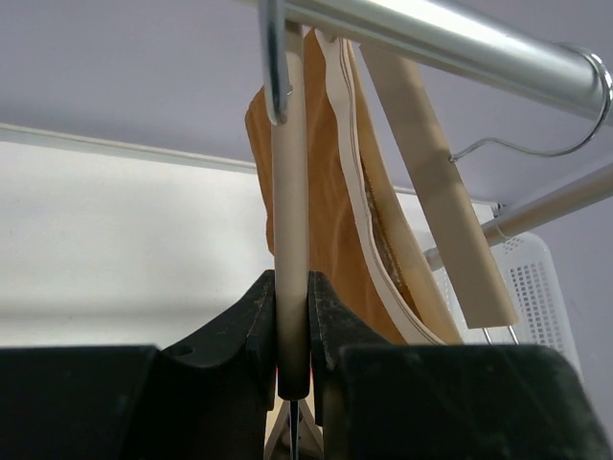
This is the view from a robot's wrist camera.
**Question:** What's the distance from my viewpoint to the point at (552, 15)?
**Answer:** 42.7 centimeters, roughly.

**Question:** Which is farther away in this picture, the point at (510, 70) or the point at (295, 63)?
**Answer:** The point at (510, 70) is deeper.

**Question:** What's the camera's distance to the point at (541, 141)?
**Answer:** 66.8 centimeters, roughly.

**Question:** Could you check which is nearer to the camera, the point at (235, 270) or the point at (517, 420)?
**Answer:** Pretty sure it's the point at (517, 420).

**Question:** Looking at this photo, what's the depth of the point at (199, 199)?
**Answer:** It's roughly 59.6 centimeters from the lens.

